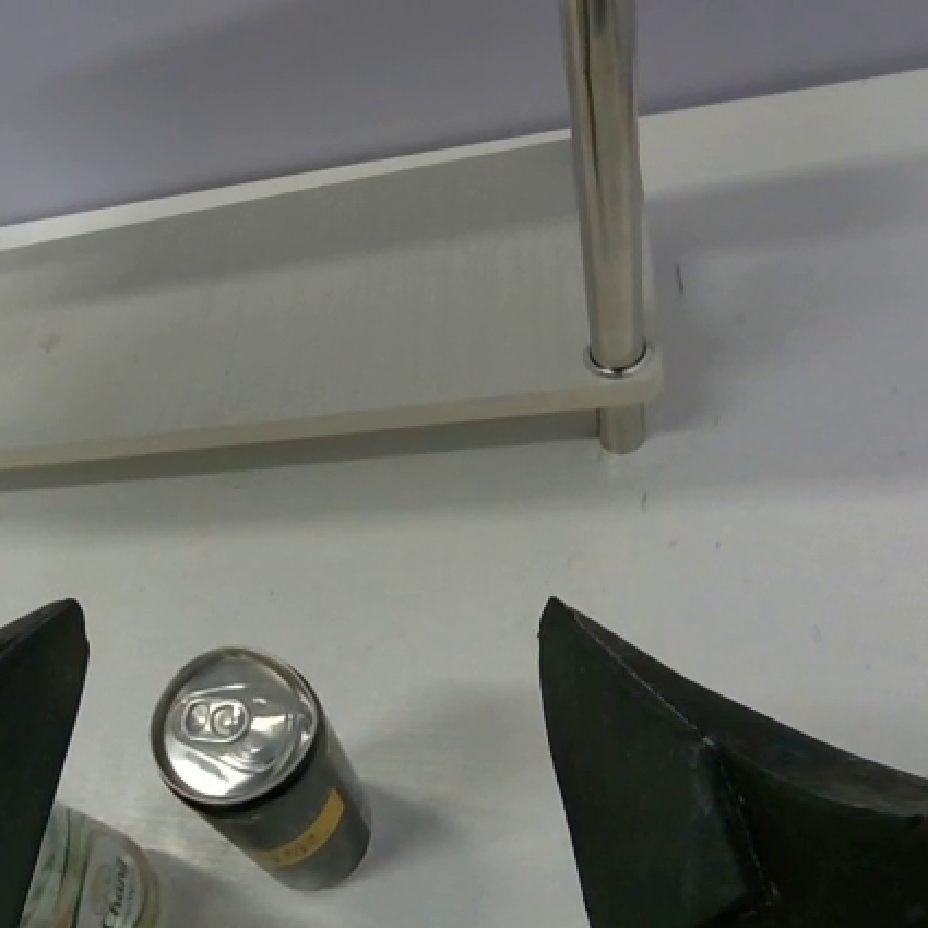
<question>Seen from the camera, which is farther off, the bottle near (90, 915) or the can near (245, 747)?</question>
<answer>bottle</answer>
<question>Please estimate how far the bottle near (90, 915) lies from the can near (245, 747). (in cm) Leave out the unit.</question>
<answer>13.0</answer>
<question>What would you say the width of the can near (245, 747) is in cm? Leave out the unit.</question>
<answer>5.1</answer>
